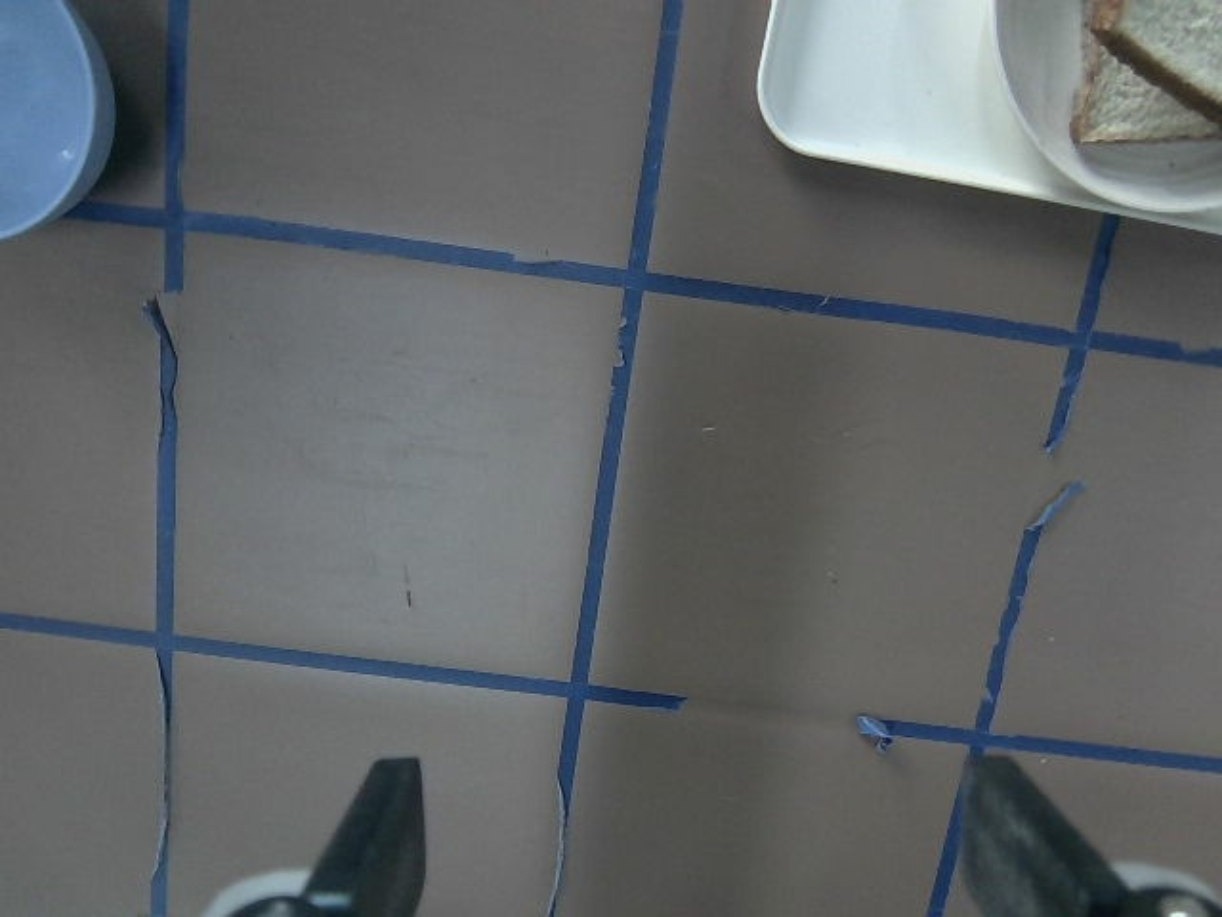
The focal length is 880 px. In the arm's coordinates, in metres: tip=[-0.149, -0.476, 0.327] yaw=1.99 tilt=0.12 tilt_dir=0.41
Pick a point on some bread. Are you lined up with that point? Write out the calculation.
Bread: at (1169, 39)
Going straight down, the gripper lands at: (639, 432)
Error right in the image ≈ 0.239 m
Error up in the image ≈ 0.188 m
Image right, in the arm's axes = (cos(yaw), sin(yaw)) = (cos(1.99), sin(1.99)) = (-0.407, 0.913)
Image up, in the arm's axes = (-sin(yaw), cos(yaw)) = (-0.913, -0.407)
Move = error right × image right + error up × image up = 0.239 × (-0.407, 0.913) + 0.188 × (-0.913, -0.407) = (-0.269, 0.142) m
New position = tip + move = (-0.149, -0.476) + (-0.269, 0.142) = (-0.418, -0.334) m
Length of the move = √((-0.269)² + 0.142²) = 0.304 m
Lined up (within 0.02 m)? 0.304 ≥ 0.02, so no
